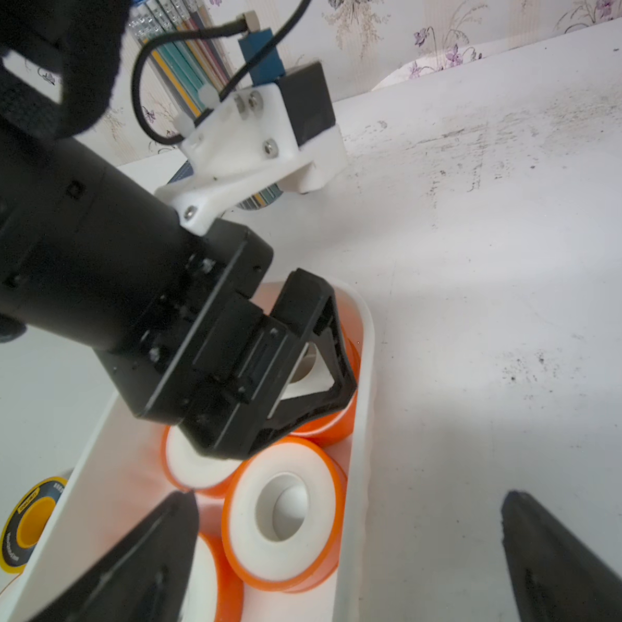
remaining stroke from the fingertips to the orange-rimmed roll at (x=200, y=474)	8.6 cm.
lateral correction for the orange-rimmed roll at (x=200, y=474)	Left.
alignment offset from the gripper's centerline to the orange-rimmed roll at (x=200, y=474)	8.7 cm to the left and 9.1 cm down.
